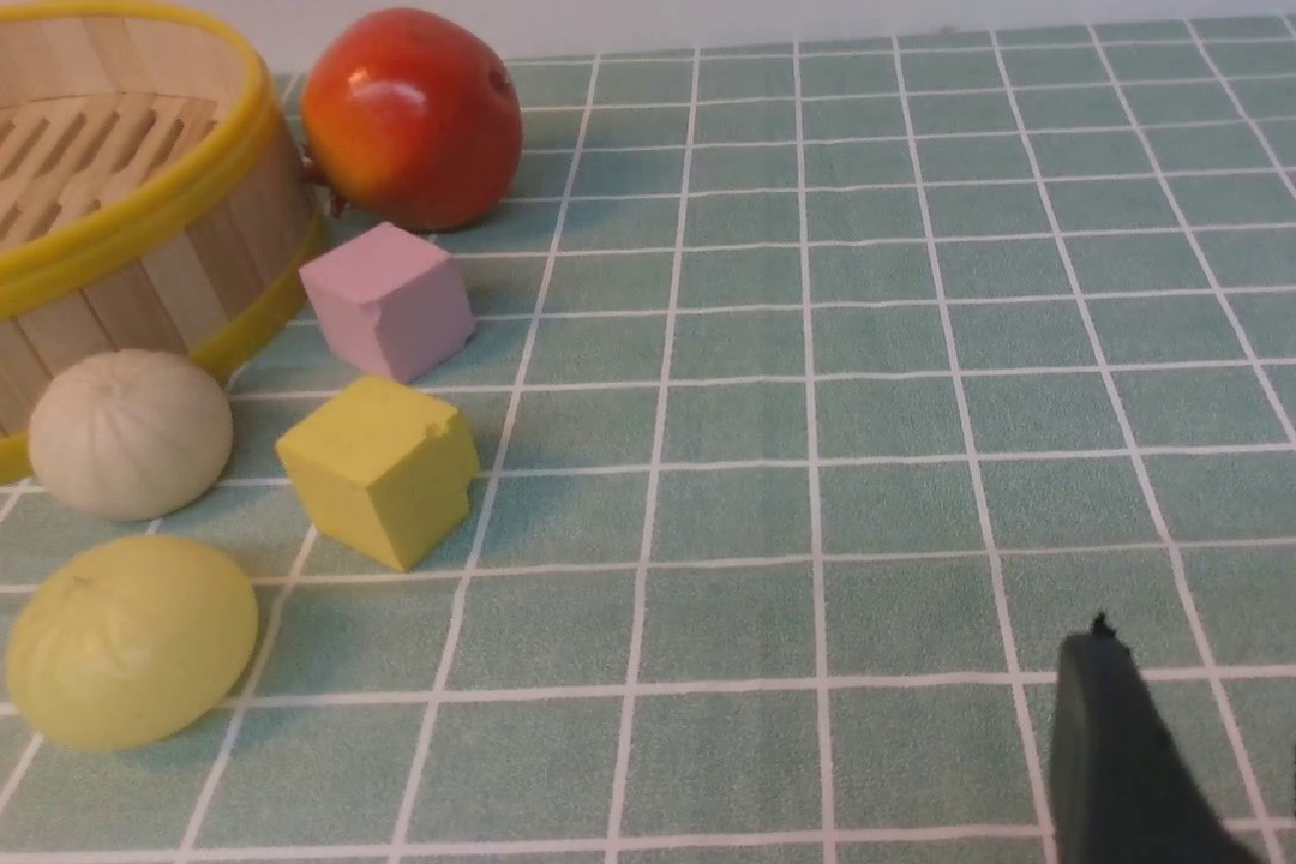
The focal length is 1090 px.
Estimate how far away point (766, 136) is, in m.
0.467
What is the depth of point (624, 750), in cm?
25.4
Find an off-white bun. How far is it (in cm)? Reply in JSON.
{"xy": [130, 436], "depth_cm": 29.7}
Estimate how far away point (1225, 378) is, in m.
0.341
